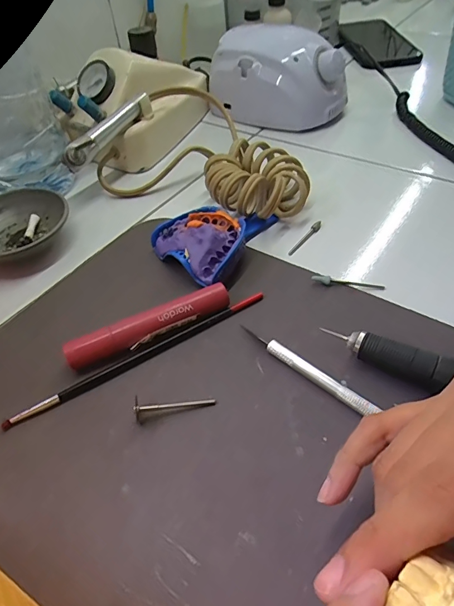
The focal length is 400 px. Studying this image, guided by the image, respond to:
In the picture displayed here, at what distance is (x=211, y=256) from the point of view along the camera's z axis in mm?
286

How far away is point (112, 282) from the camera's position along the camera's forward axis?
1.008 feet

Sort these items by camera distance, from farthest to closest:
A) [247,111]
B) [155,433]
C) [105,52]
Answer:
[247,111]
[105,52]
[155,433]

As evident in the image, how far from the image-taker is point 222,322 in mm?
263

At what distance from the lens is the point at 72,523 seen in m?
0.19

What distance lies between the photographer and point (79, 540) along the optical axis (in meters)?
0.18

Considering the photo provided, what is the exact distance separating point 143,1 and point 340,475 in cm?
54.2

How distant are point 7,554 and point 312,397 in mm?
164

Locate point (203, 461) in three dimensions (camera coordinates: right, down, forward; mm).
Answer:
(-12, 80, 204)

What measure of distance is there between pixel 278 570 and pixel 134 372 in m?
0.13

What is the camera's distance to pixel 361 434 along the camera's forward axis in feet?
0.54

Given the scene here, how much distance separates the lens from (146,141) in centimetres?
39.8

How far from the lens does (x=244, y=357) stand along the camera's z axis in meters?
0.25

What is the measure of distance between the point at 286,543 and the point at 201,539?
3.8 cm

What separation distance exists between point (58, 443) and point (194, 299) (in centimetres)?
11.3

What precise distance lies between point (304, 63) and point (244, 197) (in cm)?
19.5

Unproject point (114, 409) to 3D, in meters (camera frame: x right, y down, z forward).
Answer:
(-0.064, 0.060, 0.228)

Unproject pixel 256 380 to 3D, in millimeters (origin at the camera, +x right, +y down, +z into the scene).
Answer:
(17, 45, 234)

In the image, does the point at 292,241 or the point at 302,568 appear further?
the point at 292,241

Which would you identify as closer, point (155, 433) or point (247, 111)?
point (155, 433)

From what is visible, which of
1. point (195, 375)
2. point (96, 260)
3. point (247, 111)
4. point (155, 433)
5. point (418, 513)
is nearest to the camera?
point (418, 513)

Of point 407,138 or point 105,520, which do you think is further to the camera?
point 407,138

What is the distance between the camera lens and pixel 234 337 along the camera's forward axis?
256mm
